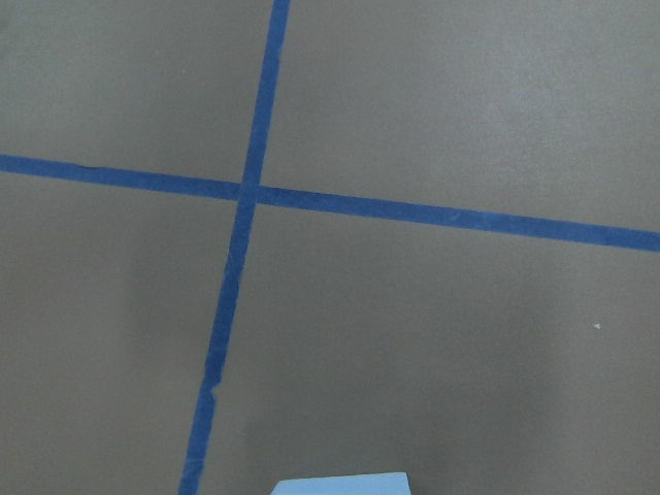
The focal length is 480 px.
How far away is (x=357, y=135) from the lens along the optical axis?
255 mm

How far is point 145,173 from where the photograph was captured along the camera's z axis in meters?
0.261

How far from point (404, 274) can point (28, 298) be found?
0.656ft

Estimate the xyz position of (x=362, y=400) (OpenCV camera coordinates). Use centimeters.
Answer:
(1.5, 7.4, 22.8)

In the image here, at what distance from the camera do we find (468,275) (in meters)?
0.235

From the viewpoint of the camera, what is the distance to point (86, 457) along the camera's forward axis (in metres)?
0.234

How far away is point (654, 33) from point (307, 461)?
0.934 ft

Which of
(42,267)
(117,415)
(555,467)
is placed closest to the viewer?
(555,467)

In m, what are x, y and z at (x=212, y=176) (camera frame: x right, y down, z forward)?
(-0.063, -0.037, 0.257)

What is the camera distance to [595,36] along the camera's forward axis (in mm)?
255

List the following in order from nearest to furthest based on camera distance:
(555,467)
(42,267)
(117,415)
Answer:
(555,467), (117,415), (42,267)

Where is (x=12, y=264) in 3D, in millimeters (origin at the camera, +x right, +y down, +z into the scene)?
(-173, 10, 259)

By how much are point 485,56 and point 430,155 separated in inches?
2.53

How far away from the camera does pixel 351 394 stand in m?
0.229

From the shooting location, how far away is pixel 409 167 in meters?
0.249

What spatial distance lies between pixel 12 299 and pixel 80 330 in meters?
0.044

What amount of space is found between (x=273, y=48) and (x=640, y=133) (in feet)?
0.657

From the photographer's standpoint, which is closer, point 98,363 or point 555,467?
point 555,467

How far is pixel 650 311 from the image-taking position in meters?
0.225

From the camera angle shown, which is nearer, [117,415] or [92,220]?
[117,415]

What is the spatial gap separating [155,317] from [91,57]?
16.0 centimetres

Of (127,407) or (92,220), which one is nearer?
(127,407)

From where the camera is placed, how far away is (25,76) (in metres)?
0.281
